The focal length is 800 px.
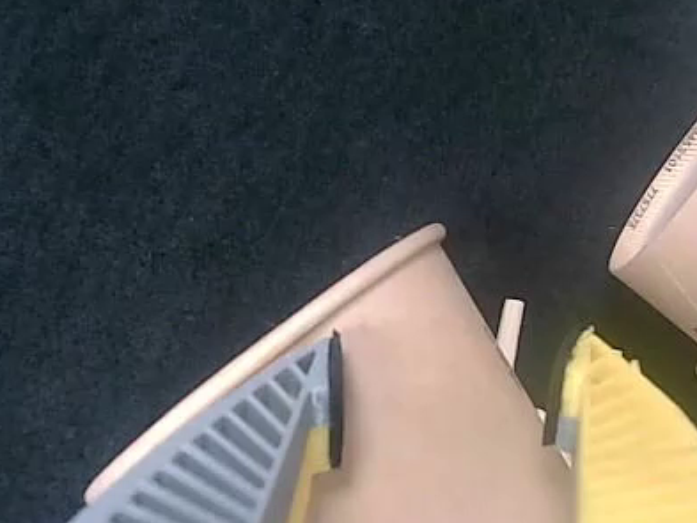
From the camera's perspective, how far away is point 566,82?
0.176 metres

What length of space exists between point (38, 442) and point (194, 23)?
0.315 ft

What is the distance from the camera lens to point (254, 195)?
0.179 meters

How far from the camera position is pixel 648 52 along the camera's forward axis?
0.576 feet

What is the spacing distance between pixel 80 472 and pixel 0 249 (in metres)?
0.051

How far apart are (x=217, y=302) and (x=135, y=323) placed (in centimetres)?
1.8

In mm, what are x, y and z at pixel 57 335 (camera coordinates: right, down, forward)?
(-62, 16, 180)

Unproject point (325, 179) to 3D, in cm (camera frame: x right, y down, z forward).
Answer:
(-0.5, -1.8, 17.8)

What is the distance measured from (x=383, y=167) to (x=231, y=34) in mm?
44

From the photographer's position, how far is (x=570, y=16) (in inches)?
6.93

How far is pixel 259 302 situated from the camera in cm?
17.8

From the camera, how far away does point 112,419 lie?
17.9 centimetres

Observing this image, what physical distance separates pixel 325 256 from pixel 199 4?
6.1 cm

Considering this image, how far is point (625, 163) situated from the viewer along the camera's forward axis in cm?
17.7

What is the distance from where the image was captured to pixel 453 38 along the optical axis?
0.577 feet

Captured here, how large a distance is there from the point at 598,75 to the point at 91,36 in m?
0.111

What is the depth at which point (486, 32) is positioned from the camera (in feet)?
0.578

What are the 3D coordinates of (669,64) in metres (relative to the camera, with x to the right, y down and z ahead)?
(0.072, -0.044, 0.176)
